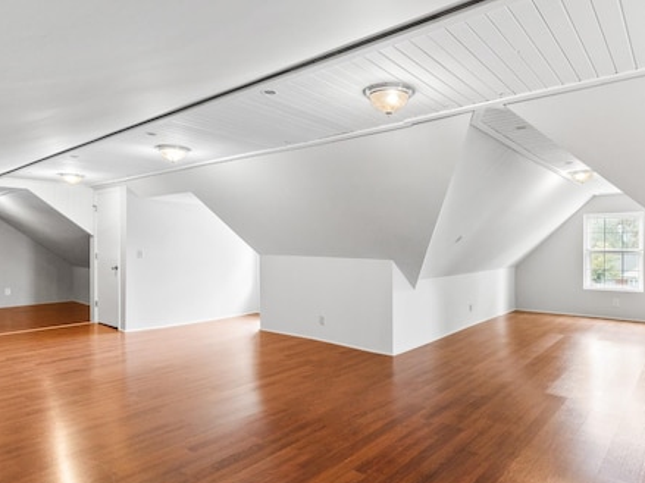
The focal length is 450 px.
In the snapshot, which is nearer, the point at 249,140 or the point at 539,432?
the point at 539,432

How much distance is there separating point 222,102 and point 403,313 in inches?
136

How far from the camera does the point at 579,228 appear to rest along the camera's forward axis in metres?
7.85

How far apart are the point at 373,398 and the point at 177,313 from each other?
4634 mm

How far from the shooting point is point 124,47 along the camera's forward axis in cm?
148

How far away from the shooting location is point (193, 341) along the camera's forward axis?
6.26 meters

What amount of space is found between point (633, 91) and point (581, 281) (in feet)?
20.3

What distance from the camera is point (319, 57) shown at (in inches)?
85.9

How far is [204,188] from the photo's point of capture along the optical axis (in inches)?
227

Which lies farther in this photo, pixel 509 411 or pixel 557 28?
pixel 509 411

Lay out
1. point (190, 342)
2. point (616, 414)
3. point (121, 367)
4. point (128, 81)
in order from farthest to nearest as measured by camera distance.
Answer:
point (190, 342), point (121, 367), point (616, 414), point (128, 81)

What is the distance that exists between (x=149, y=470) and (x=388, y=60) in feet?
8.89

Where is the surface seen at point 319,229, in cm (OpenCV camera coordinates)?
(-2, -14, 541)

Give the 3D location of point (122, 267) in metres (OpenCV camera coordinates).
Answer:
(-3.03, 0.41, 7.09)

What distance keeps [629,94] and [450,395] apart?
266 centimetres

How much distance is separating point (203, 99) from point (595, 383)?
165 inches

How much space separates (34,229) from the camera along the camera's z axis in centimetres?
921

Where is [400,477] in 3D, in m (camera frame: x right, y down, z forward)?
(0.45, 1.35, 2.51)

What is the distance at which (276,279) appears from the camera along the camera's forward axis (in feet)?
22.2

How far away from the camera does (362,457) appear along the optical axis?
2772 millimetres

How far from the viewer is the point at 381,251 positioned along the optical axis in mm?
5246

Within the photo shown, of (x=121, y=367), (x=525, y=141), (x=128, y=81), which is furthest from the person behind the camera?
(x=121, y=367)

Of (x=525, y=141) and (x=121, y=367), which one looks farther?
(x=121, y=367)
